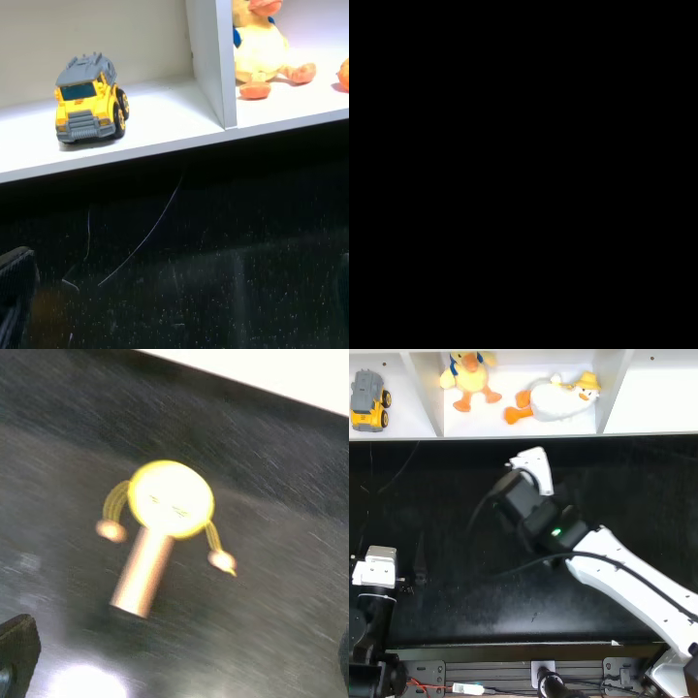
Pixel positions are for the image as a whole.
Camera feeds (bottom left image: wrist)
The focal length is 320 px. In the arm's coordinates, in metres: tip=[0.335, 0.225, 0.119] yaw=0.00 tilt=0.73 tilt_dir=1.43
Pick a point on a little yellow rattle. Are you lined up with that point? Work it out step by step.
Little yellow rattle: pixel (157, 533)
Spot straight below the gripper: (169, 610)
Gap right in the picture ≈ -0.009 m
Gap up in the picture ≈ 0.048 m
Picture right, in the arm's axes = (cos(yaw), sin(yaw)) = (cos(0.00), sin(0.00)) = (1.000, 0.000)
Picture up, in the arm's axes = (-sin(yaw), cos(yaw)) = (0.000, 1.000)
Move = gap right × picture right + gap up × picture up = -0.009 × (1.000, 0.000) + 0.048 × (0.000, 1.000) = (-0.009, 0.048) m
Goal = tip + move = (0.335, 0.225) + (-0.009, 0.048) = (0.326, 0.273) m
Length of the move = √((-0.009)² + 0.048²) = 0.049 m
Lined up (within 0.02 m)? 0.049 ≥ 0.02, so no
